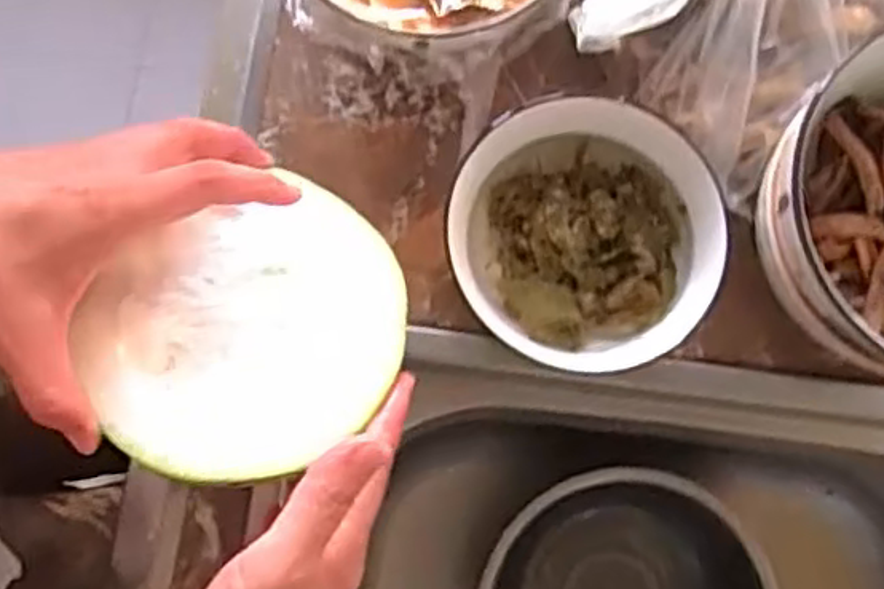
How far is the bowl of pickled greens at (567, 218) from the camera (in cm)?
45.4
